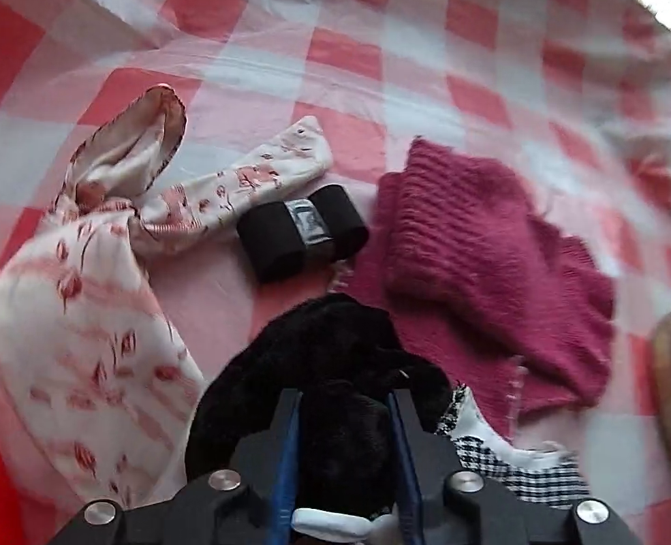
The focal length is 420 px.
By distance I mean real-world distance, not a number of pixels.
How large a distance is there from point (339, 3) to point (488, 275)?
279 mm

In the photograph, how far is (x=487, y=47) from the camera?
34.1 centimetres

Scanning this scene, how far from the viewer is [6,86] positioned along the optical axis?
0.164 metres

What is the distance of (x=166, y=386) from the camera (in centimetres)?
10.0

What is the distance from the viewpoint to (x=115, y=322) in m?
0.090

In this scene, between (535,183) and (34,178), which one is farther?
(535,183)

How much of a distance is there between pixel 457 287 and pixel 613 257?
17.5cm

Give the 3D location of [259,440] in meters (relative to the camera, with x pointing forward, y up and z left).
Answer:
(0.092, -0.039, 0.018)

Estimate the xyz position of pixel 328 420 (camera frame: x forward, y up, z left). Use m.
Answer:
(0.104, -0.038, 0.002)

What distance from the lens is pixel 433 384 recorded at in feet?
0.385

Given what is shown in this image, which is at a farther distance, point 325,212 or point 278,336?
point 325,212

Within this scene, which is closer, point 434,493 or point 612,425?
point 434,493

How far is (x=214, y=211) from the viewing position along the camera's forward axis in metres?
0.156

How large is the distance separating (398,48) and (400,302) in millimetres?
243

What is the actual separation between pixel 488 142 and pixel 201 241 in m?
0.212

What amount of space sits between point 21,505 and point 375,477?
0.115 m

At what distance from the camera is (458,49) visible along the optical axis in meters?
0.331

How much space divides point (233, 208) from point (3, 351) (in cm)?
10.4

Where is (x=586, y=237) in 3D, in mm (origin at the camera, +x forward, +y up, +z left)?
(252, 26, -173)

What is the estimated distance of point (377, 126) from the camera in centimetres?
24.3

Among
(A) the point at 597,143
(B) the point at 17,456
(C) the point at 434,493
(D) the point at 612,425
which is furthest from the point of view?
(A) the point at 597,143

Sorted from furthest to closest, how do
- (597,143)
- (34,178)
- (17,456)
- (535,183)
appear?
1. (597,143)
2. (535,183)
3. (34,178)
4. (17,456)

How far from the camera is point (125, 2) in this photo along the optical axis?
0.202m
